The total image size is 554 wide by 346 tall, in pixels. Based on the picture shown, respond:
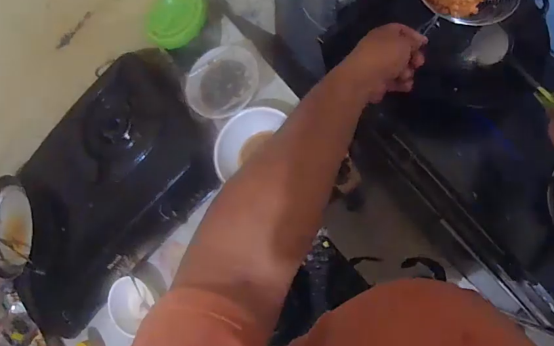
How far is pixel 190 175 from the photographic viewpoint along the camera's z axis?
0.753 meters

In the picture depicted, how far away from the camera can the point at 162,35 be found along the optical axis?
804 mm

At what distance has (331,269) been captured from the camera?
140.8 centimetres

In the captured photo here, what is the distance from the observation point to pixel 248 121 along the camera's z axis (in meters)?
0.743

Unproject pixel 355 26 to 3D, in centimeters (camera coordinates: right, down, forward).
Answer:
(14.4, -28.5, 74.4)

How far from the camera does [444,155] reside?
2.529 ft

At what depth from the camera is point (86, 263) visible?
29.91 inches

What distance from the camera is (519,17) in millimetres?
619

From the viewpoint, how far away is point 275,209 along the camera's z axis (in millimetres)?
323

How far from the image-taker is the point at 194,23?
77.9 cm
